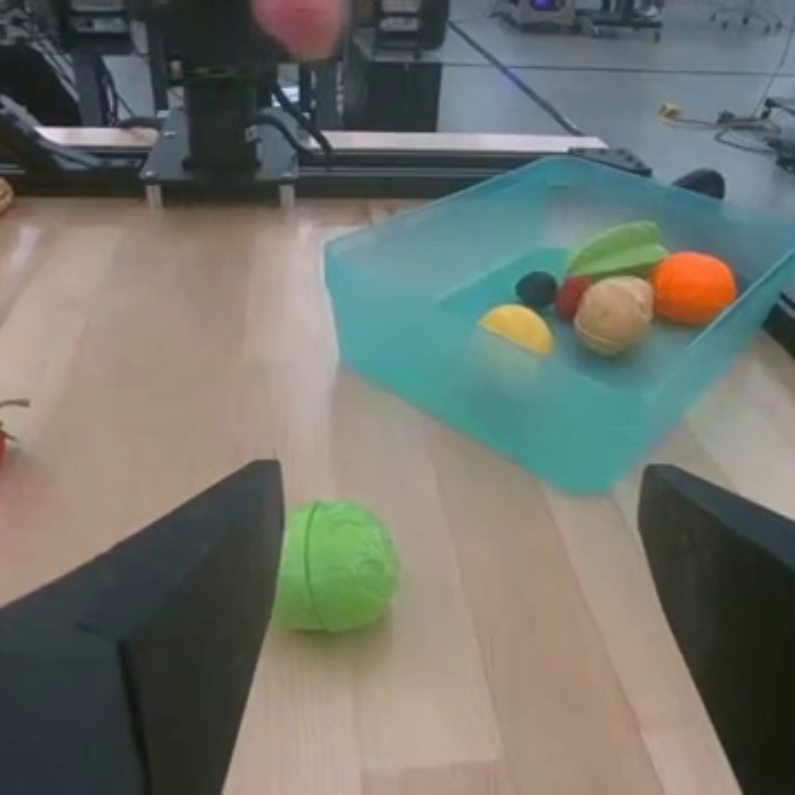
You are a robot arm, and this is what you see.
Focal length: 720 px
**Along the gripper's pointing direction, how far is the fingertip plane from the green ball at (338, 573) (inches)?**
4.6 in.

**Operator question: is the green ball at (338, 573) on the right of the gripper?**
No.

